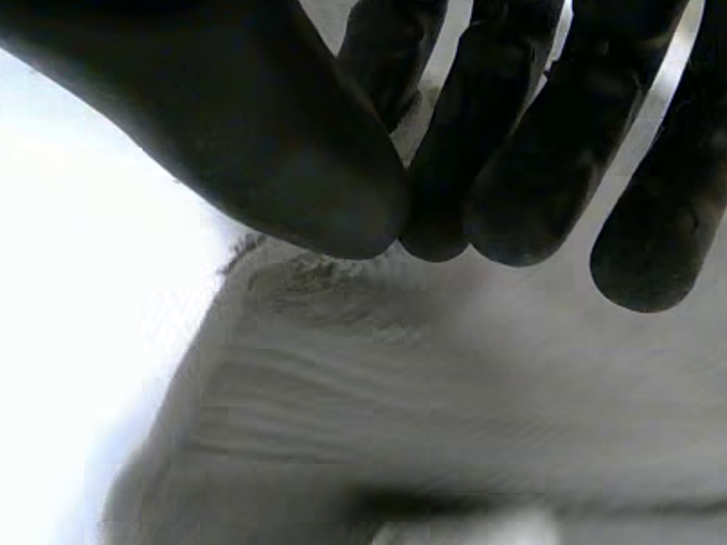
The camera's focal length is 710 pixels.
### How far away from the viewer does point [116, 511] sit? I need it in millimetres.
roughly 204 millimetres

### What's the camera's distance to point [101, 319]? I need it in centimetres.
roughly 24.2 centimetres

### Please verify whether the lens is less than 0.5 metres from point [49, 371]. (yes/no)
yes

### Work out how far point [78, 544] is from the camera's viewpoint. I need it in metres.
roughly 0.197 metres

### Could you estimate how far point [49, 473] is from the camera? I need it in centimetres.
roughly 20.6 centimetres

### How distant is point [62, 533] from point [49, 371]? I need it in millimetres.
roughly 52 millimetres

